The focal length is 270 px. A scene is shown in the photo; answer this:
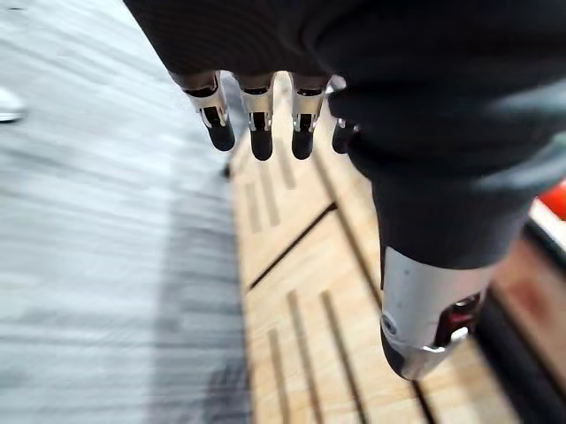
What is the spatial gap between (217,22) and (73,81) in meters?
1.336

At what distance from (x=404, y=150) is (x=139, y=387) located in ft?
2.306

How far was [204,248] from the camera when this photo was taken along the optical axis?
852mm

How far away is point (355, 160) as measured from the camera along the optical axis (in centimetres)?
7.6

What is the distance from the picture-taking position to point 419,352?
0.114m

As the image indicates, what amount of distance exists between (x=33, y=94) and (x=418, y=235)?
128.5cm

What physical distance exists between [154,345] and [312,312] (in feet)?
1.255

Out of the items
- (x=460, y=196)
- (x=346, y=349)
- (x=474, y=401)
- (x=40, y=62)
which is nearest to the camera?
(x=460, y=196)

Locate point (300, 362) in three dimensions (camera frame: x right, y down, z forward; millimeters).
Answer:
(19, 286, 538)

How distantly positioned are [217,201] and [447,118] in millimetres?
1007

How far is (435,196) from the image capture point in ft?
0.220

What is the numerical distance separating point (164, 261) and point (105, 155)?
0.434m

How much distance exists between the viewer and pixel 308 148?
0.182 metres

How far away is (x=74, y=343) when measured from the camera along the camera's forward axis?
1.796ft

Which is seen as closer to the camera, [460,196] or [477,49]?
[477,49]

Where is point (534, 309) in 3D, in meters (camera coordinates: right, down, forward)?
(0.265, 0.097, 0.290)

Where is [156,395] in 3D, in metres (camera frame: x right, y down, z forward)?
(-0.282, 0.369, 0.566)

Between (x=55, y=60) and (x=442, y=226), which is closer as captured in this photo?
(x=442, y=226)

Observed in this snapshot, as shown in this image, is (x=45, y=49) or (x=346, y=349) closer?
(x=346, y=349)

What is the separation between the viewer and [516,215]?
0.067m

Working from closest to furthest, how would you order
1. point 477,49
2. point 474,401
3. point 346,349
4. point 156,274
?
point 477,49 → point 474,401 → point 346,349 → point 156,274

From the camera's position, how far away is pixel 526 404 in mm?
274

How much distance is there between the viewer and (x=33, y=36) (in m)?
1.051
